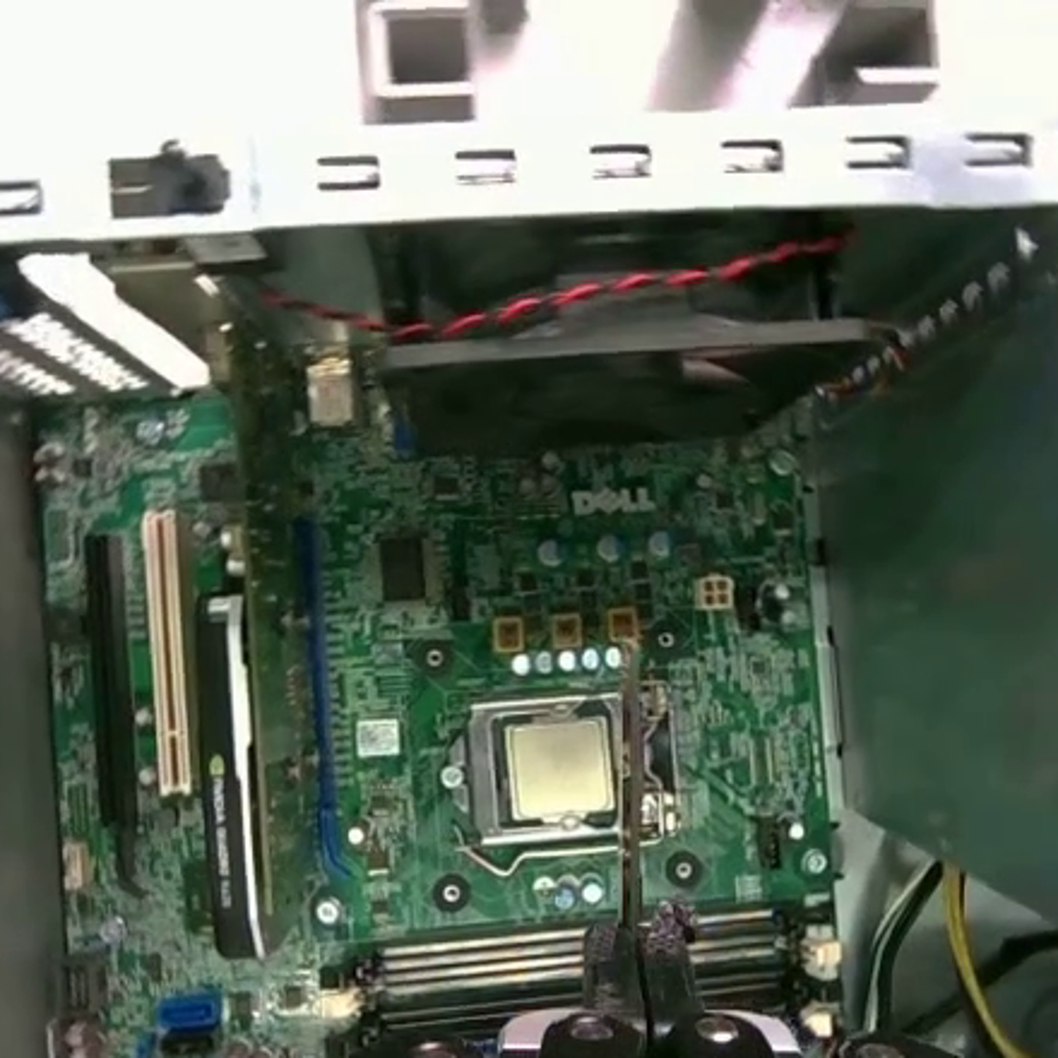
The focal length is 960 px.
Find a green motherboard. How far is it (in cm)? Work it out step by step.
Pixel: (448, 614)
Endpoints: (55, 736), (819, 703)
Span in pixels = sqrt((819 - 55)**2 + (736 - 703)**2) = 765 px
Physical span ~ 24.5 cm
Depth = focal length * physical span / span in pixels = 960 * 24.5 / 765 = 30.7 cm
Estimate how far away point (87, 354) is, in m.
0.255
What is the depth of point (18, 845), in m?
0.278
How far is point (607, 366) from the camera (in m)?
0.192
